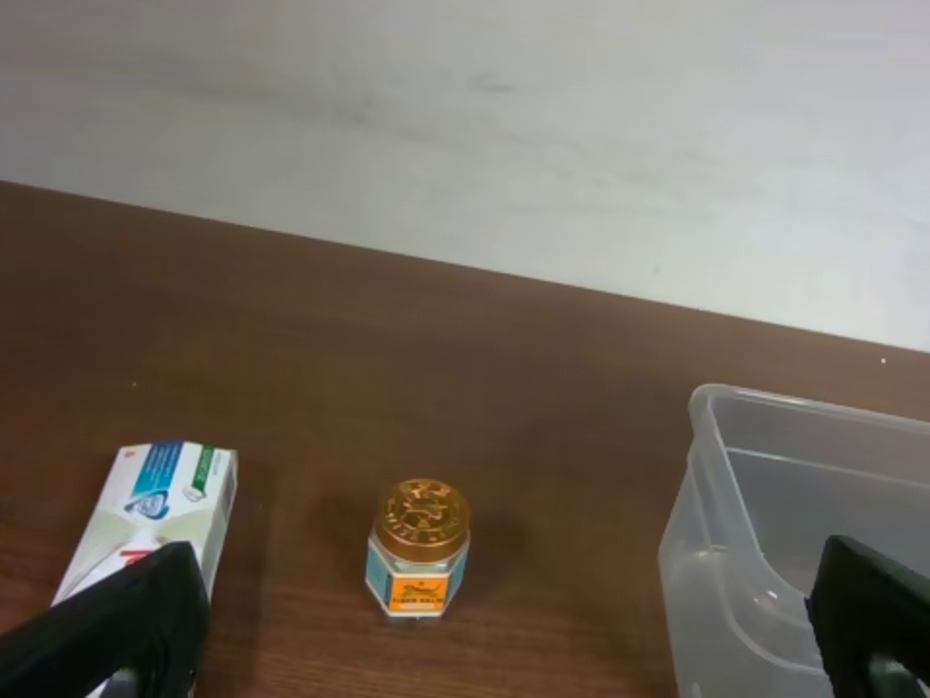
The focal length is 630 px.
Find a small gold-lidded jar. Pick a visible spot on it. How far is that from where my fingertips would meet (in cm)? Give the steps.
Where the fingertips would meet: pixel (510, 573), depth ≈ 9.5 cm
Small gold-lidded jar: pixel (421, 532), depth ≈ 25.5 cm
Forward = object depth - fingertip depth = 25.5 - 9.5 = 16.0 cm
Right of the fingertips ≈ -3.8 cm
Down from the fingertips ≈ 4.0 cm
Straight-line distance = √(forward² + right² + down²) = √(16.0² + (-3.8)² + 4.0²) = 16.9 cm
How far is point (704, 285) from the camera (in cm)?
62.7
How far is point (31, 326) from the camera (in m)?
0.409
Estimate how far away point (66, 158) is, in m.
0.587
